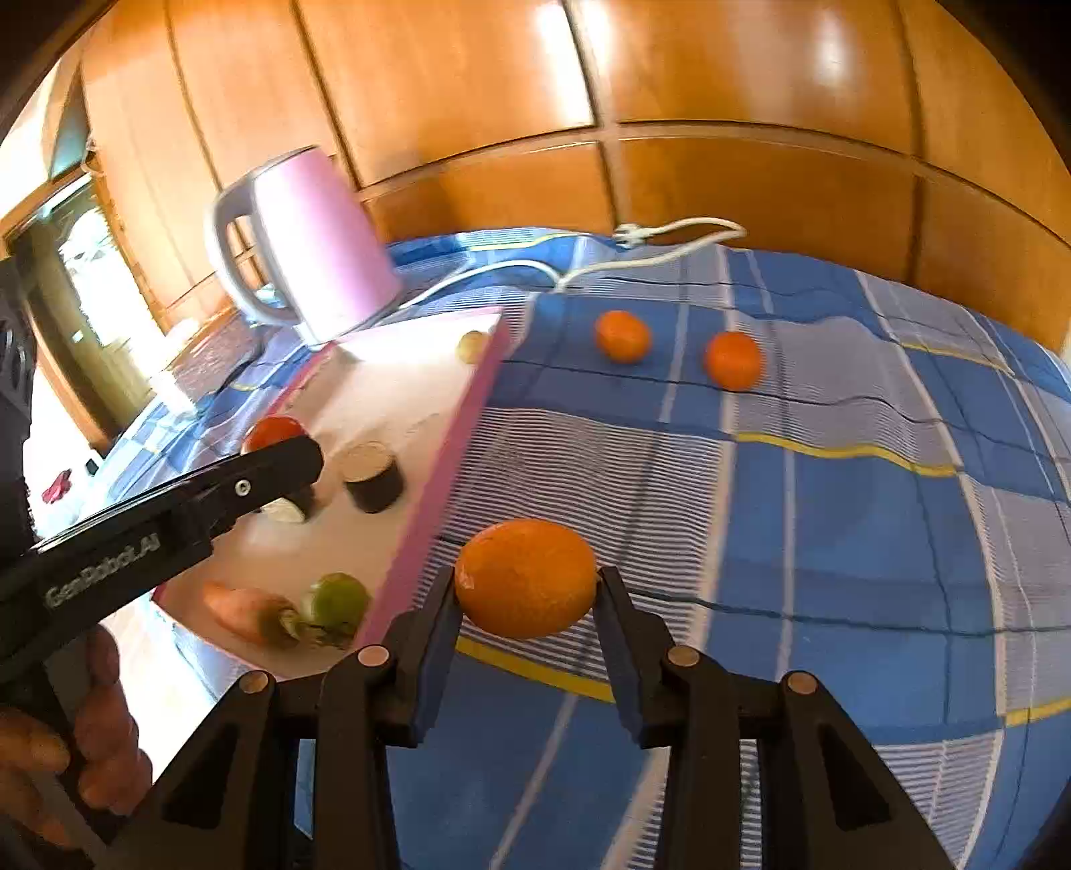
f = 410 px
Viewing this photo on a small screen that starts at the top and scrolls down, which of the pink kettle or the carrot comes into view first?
the pink kettle

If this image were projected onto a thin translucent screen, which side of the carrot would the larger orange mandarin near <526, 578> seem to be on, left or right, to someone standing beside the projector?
right

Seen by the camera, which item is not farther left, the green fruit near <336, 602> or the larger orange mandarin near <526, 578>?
the larger orange mandarin

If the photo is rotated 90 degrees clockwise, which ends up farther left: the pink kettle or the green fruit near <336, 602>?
the green fruit

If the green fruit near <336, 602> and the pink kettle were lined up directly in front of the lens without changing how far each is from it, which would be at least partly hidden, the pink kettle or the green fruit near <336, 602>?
the pink kettle

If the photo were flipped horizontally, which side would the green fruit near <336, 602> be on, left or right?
right

